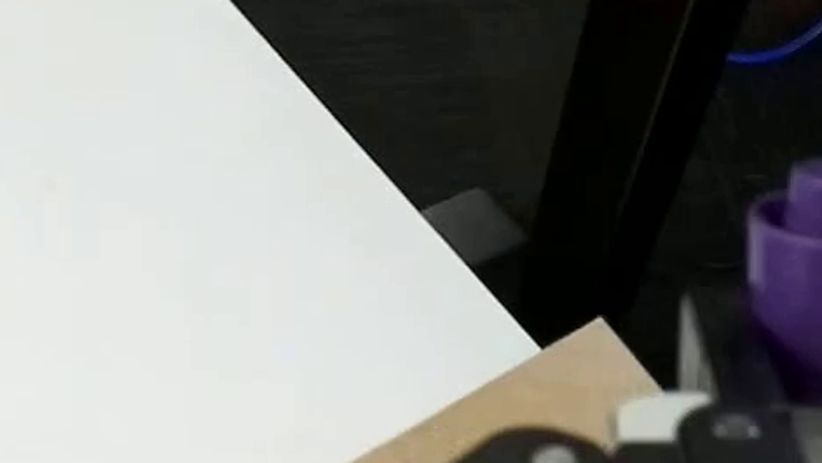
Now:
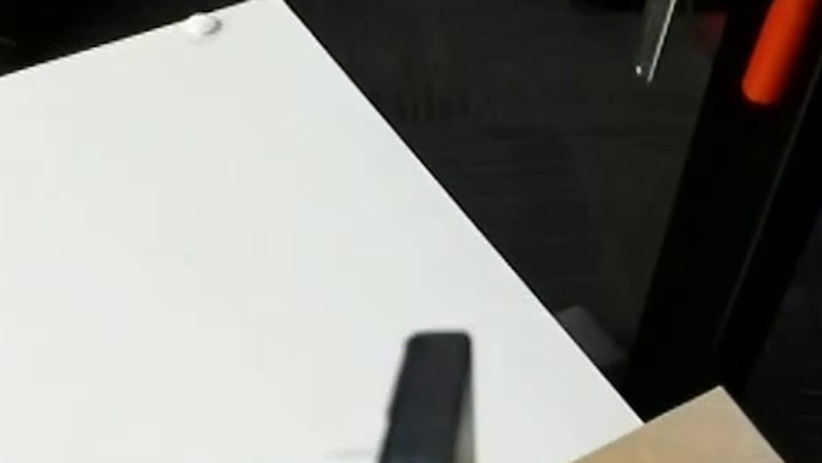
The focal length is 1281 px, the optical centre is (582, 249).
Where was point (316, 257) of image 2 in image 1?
[189, 180]
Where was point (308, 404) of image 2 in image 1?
[189, 346]
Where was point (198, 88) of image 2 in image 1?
out of view
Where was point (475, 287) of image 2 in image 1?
[357, 205]
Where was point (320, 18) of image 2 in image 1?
out of view
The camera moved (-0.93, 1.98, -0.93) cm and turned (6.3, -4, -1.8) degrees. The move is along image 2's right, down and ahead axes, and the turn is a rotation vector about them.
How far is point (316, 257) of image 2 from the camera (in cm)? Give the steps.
Match in image 1: (189, 180)
Lens distortion: small
With the camera's turn undone = (189, 180) rotated by (-6.3, 4, 1.8) degrees = (285, 310)
Parallax in y = 310 - 257 = 53 px
Pixels from centre = 310 - 249 = 61 px
Depth = (focal length * move down - pixels from centre * move ahead) / parallax = (1281 * 1.98 - 61 * (-0.93)) / 53 = (2536.38 - (-56.73)) / 53 = 2593.11 / 53 = 48.9 cm
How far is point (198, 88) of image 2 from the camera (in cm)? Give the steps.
Match in image 1: out of view, so can't triangulate
Depth ≈ 53.1 cm
